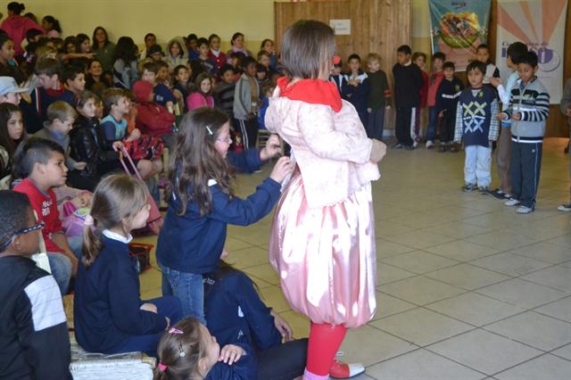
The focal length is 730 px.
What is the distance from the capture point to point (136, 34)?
12.7 meters

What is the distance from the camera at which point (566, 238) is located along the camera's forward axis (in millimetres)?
5562

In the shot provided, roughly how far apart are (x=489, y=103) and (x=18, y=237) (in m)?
5.57

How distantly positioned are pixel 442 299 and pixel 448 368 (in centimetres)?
94

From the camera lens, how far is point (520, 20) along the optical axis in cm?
1016

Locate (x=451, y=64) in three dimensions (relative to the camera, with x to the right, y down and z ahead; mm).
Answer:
(2304, -1745, 10102)

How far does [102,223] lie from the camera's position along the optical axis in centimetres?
278

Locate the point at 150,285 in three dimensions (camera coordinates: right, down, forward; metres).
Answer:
(-0.89, 0.62, 4.76)

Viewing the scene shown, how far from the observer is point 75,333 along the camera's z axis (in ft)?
9.21

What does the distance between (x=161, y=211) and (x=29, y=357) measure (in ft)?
14.4

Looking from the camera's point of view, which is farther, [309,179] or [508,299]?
[508,299]

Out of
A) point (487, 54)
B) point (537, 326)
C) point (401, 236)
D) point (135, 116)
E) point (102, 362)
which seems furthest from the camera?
point (487, 54)

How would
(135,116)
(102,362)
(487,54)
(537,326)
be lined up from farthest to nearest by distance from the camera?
(487,54)
(135,116)
(537,326)
(102,362)

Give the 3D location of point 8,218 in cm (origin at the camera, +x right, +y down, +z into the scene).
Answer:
(-94, 10, 246)

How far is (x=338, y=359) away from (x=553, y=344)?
110 centimetres

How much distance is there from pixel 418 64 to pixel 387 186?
371 centimetres

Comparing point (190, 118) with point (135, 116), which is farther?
point (135, 116)

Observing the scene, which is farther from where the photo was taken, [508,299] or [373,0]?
[373,0]

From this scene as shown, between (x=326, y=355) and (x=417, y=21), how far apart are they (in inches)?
349

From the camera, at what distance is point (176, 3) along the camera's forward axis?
12.4 m

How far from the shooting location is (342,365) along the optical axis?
339 cm

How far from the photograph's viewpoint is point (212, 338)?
263 cm

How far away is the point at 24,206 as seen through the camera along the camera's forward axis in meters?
2.51
